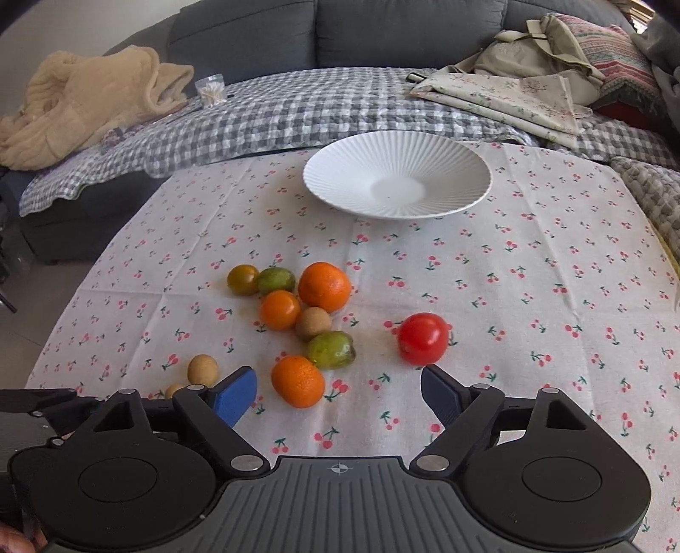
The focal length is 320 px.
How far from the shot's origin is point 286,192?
1.319 ft

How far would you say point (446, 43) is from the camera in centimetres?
64.7

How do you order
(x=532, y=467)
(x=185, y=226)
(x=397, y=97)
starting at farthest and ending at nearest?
(x=397, y=97) > (x=185, y=226) > (x=532, y=467)

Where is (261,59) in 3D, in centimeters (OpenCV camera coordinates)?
(-26.1, -76.6, 80.2)

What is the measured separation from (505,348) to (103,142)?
3.865ft

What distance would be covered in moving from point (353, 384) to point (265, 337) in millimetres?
85

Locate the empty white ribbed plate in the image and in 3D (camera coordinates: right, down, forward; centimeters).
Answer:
(352, 169), at (1.4, -15.8, 38.1)

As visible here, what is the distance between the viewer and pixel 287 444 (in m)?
0.194

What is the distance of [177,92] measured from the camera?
0.829 meters

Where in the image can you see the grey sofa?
(382, 33)

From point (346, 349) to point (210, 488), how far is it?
0.571ft

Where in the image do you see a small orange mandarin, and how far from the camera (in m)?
[298, 381], 0.196 m

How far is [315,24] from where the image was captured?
0.745m

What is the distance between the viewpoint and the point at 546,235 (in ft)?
0.950

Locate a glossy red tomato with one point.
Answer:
(423, 339)

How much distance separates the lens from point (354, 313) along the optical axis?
0.259 metres

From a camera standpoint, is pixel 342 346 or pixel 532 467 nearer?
pixel 532 467

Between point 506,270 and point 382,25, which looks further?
point 382,25

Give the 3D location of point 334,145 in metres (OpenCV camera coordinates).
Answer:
(-0.009, -0.199, 0.390)

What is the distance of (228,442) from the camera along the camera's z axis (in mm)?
63

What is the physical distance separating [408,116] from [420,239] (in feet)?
0.888
